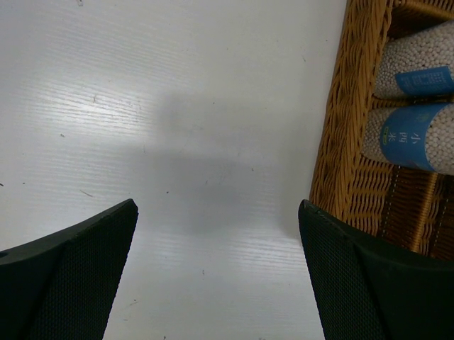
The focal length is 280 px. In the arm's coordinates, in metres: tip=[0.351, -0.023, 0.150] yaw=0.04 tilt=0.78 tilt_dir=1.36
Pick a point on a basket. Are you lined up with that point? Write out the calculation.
Basket: pixel (402, 205)
Spot straight below the gripper: (189, 171)
Offset right in the picture ≈ 0.232 m
Offset up in the picture ≈ -0.039 m
Picture right, in the arm's axes = (cos(yaw), sin(yaw)) = (cos(0.04), sin(0.04)) = (0.999, 0.040)
Picture up, in the arm's axes = (-sin(yaw), cos(yaw)) = (-0.040, 0.999)
Move = offset right × picture right + offset up × picture up = 0.232 × (0.999, 0.040) + (-0.039) × (-0.040, 0.999) = (0.233, -0.030) m
Goal = tip + move = (0.351, -0.023) + (0.233, -0.030) = (0.584, -0.053) m
Length of the move = √(0.233² + (-0.030)²) = 0.235 m
Lined up (within 0.02 m)? 0.235 ≥ 0.02, so no
